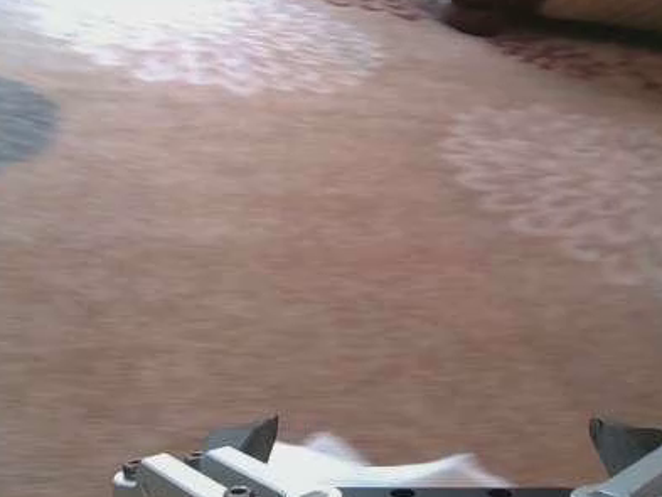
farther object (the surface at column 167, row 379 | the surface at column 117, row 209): the surface at column 117, row 209
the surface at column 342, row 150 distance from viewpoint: 661 millimetres
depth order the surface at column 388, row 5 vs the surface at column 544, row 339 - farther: the surface at column 388, row 5
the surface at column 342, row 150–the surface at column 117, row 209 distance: 236 millimetres
